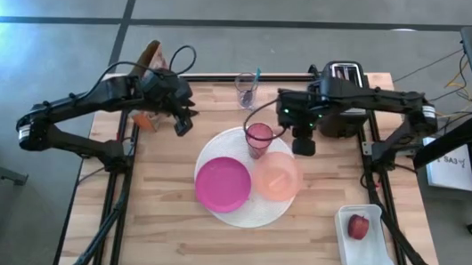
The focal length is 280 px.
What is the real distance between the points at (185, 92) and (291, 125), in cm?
28.5
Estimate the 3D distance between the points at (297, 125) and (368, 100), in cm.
19.6
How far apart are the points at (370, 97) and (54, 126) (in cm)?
78.5
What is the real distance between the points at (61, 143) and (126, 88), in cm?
26.8
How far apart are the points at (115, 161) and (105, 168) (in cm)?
5.0
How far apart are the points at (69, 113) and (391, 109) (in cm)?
72.9
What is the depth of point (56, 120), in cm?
65.6
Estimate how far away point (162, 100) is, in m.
0.731
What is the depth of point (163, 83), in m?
0.650
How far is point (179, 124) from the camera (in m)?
0.755
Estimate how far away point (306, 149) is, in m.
0.742
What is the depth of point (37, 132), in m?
0.660
